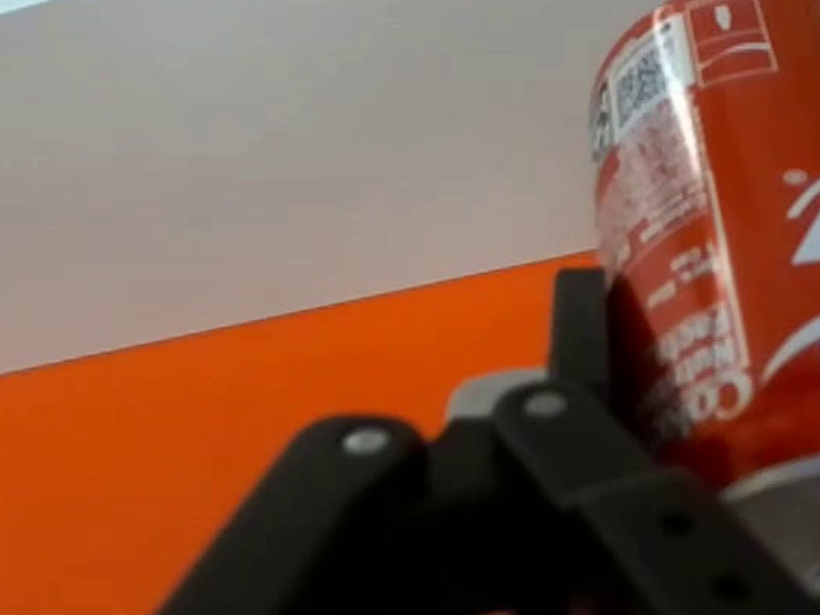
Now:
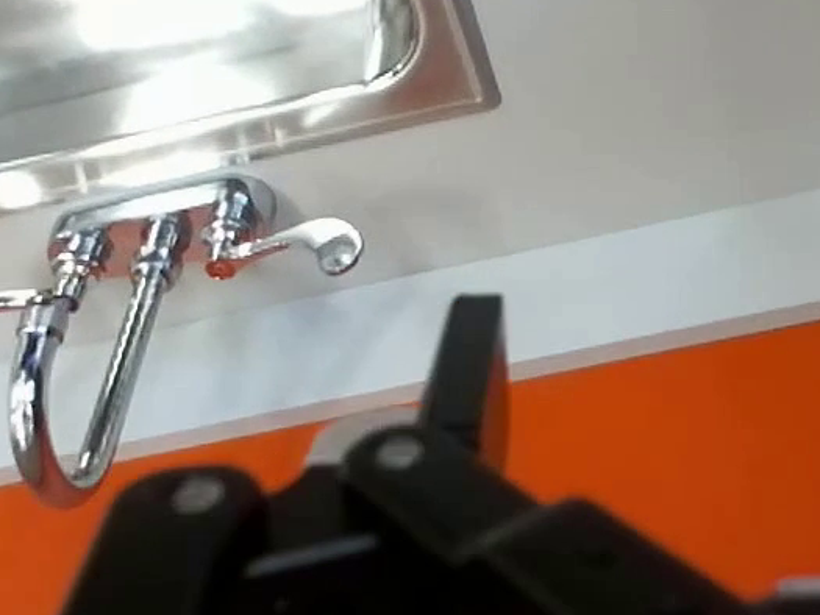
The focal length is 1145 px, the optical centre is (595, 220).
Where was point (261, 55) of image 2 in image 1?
out of view
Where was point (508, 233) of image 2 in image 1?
out of view
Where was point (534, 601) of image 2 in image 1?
on the gripper
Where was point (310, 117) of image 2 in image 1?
out of view
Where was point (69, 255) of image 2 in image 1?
out of view
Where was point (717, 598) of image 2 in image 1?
on the gripper
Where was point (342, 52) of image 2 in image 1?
out of view
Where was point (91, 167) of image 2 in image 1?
out of view
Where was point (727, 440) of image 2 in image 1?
out of view
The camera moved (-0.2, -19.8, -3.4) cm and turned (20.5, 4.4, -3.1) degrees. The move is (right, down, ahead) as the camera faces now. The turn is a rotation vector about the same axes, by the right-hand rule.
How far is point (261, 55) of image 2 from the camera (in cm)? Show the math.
In image 1: out of view, so can't triangulate
Estimated depth: about 72.1 cm
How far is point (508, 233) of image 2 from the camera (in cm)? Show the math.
In image 1: out of view, so can't triangulate
Estimated depth: about 78.6 cm
